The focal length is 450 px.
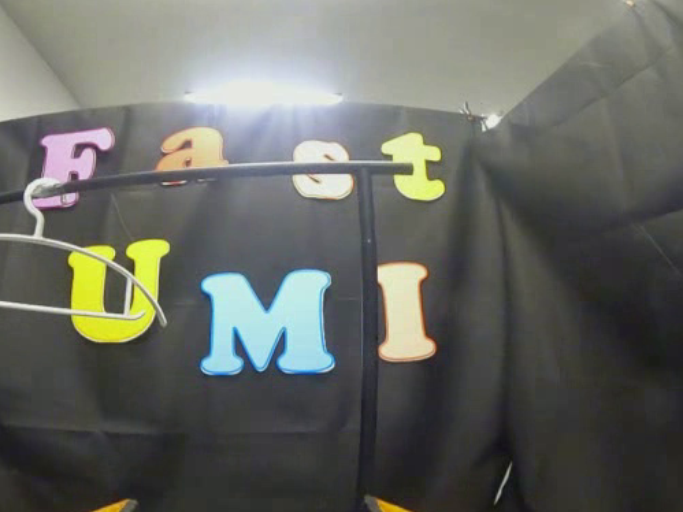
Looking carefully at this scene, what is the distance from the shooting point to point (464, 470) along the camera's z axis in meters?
1.021

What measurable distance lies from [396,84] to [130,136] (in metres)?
2.386

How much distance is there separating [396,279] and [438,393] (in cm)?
36.6

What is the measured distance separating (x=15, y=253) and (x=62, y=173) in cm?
33.5

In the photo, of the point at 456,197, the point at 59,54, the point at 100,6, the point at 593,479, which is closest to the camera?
the point at 593,479

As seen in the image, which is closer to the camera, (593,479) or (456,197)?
(593,479)

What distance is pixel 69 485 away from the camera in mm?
812

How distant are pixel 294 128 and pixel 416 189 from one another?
17.67 inches

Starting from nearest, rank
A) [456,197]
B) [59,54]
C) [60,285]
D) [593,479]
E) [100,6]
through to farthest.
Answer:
[593,479], [60,285], [456,197], [100,6], [59,54]

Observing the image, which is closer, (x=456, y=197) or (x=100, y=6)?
(x=456, y=197)

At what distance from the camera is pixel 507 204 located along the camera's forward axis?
1230mm

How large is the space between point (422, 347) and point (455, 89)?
2786 mm

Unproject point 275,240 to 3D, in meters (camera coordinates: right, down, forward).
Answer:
(-0.180, -0.051, 1.208)

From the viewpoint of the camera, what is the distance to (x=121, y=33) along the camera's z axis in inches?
91.67

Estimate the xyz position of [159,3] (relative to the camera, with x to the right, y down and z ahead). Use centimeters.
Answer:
(-99.4, -186.4, 216.2)

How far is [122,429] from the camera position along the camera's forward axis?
921 millimetres

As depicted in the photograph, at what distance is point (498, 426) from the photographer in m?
1.044

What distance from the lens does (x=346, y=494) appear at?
990mm

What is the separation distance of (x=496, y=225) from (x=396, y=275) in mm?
356

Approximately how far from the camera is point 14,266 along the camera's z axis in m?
1.025

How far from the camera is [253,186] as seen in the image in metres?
1.265

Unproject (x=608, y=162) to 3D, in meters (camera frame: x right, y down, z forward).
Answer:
(0.583, -0.249, 0.807)

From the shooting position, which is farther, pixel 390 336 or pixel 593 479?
pixel 390 336
